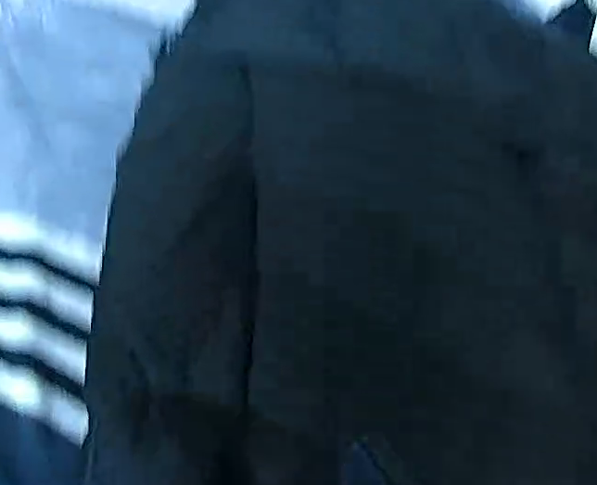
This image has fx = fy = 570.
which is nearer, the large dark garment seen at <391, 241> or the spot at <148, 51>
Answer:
the large dark garment seen at <391, 241>
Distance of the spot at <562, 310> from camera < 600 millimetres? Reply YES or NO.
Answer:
YES
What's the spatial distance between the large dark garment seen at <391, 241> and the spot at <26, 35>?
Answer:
approximately 288 millimetres
